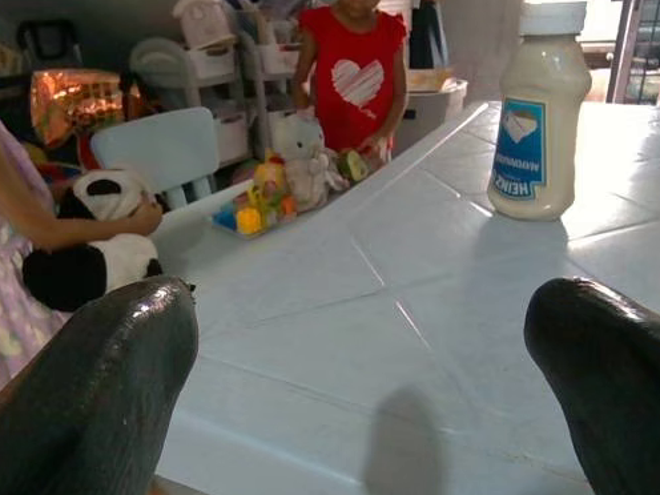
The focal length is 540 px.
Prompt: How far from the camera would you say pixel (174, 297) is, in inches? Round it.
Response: about 4 inches

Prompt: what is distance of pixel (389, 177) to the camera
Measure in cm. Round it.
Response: about 50 centimetres

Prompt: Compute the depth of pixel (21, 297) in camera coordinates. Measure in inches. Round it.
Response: about 32 inches

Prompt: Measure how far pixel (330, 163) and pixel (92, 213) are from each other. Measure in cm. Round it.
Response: about 53 centimetres

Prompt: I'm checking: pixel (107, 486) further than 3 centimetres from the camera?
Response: yes

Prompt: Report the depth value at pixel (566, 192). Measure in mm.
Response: about 374 millimetres

